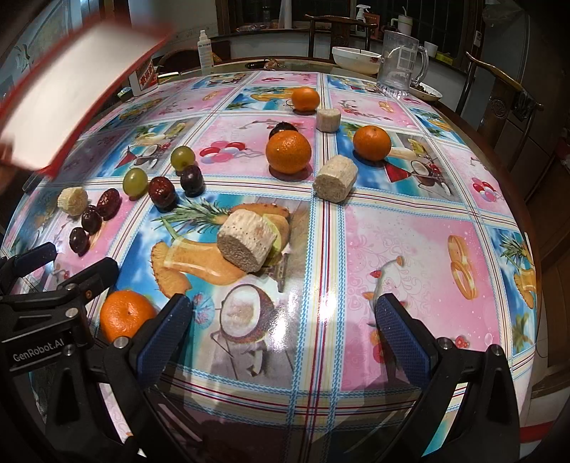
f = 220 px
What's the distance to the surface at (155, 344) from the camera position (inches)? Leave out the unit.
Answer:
2.6
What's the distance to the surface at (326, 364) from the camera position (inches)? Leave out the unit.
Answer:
3.6
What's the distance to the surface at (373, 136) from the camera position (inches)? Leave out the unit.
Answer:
6.6
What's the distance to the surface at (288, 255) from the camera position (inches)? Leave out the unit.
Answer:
5.1
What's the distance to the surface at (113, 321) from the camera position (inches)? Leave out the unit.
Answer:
3.1
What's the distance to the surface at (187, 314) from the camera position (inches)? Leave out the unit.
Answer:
4.0
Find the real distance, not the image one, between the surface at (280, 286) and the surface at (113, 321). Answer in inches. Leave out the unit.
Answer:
3.7
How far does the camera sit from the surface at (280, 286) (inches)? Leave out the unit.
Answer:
4.7
